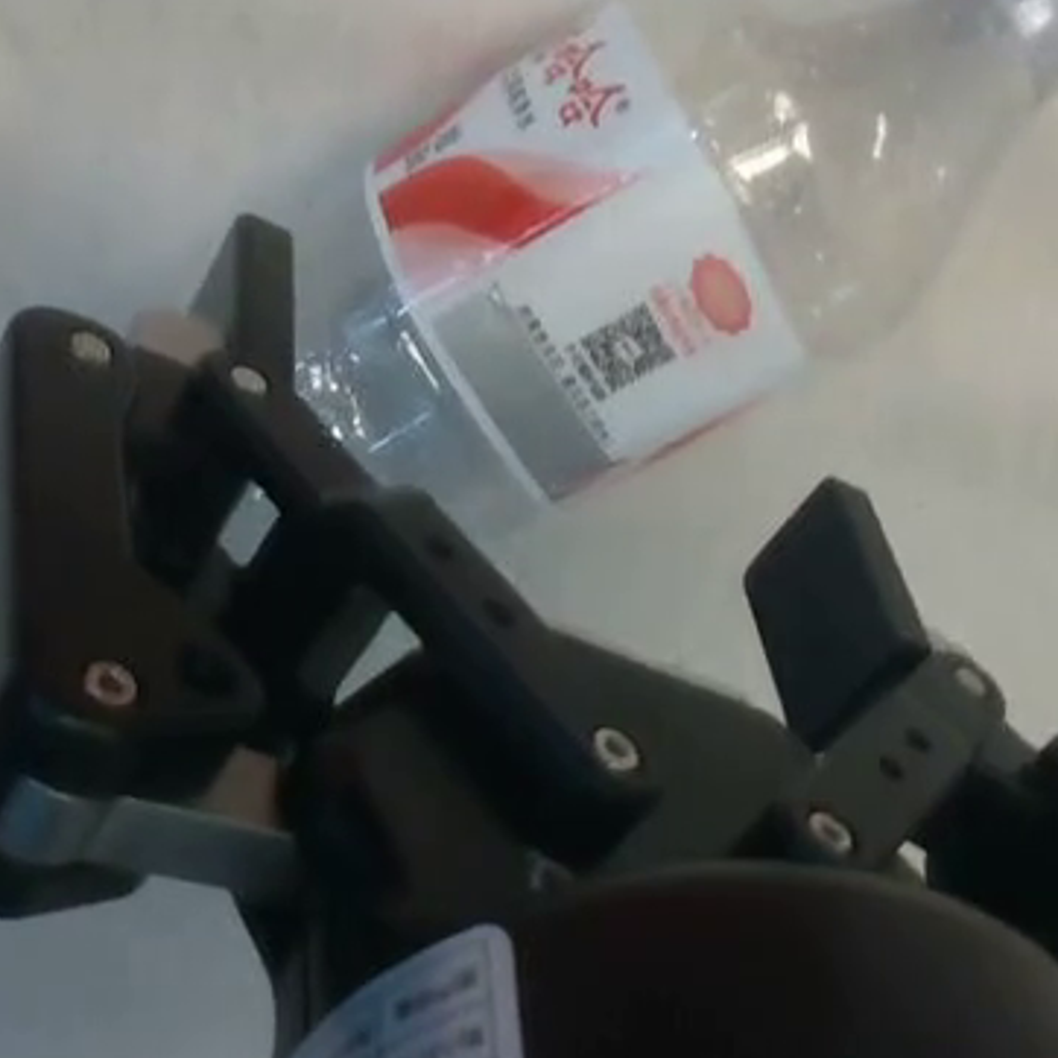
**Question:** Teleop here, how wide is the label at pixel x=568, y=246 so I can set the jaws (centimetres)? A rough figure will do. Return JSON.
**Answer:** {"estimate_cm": 5}

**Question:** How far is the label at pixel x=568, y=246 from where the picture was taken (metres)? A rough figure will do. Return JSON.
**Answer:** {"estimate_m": 0.27}

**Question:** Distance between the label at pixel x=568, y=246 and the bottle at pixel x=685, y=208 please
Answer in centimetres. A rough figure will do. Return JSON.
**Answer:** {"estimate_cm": 2}

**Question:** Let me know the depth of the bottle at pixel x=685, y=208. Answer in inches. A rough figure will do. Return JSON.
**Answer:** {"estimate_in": 10}

